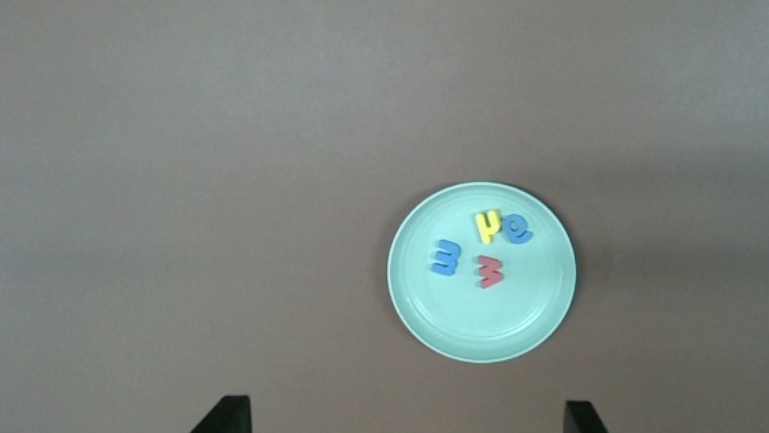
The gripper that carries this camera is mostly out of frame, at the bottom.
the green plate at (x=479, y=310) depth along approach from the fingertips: 42.1 centimetres.
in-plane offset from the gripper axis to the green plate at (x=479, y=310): Right 5.1 centimetres and down 6.8 centimetres.
